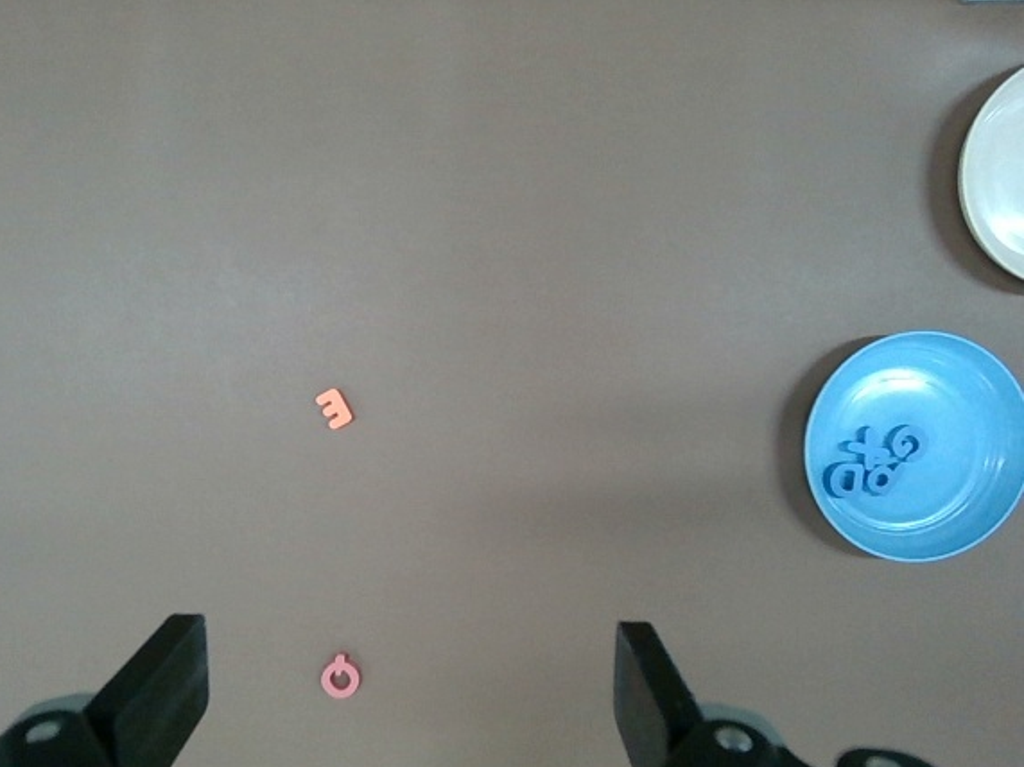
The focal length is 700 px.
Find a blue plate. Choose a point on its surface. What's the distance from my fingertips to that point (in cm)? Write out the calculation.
Where the fingertips would meet: pixel (412, 653), depth ≈ 16.4 cm
Blue plate: pixel (913, 436), depth ≈ 60.4 cm
Forward = object depth - fingertip depth = 60.4 - 16.4 = 44.0 cm
Right of the fingertips ≈ 41.1 cm
Down from the fingertips ≈ -2.3 cm
Straight-line distance = √(forward² + right² + down²) = √(44.0² + 41.1² + (-2.3)²) = 60.3 cm
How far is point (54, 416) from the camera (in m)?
0.599
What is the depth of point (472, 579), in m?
0.613
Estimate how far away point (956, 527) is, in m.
0.605
